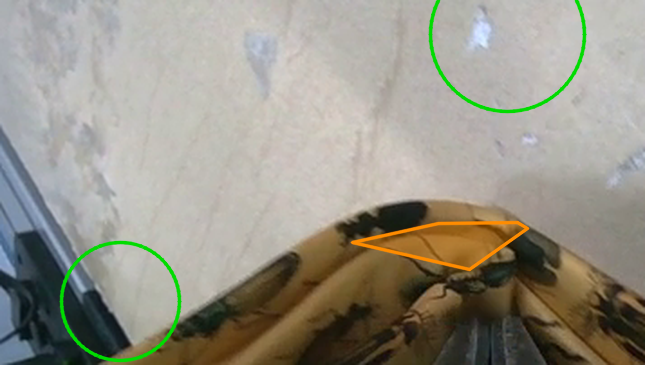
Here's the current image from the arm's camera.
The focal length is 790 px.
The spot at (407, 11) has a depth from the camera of 16.5 cm.
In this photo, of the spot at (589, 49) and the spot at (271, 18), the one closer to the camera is the spot at (589, 49).
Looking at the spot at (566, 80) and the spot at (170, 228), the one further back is the spot at (170, 228).
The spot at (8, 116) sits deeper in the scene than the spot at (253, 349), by 33.3 cm.
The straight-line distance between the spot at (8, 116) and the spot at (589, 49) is 38.9 cm.
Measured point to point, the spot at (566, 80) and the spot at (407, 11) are 4.4 cm apart.
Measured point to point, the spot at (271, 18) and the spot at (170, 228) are 11.2 cm apart.
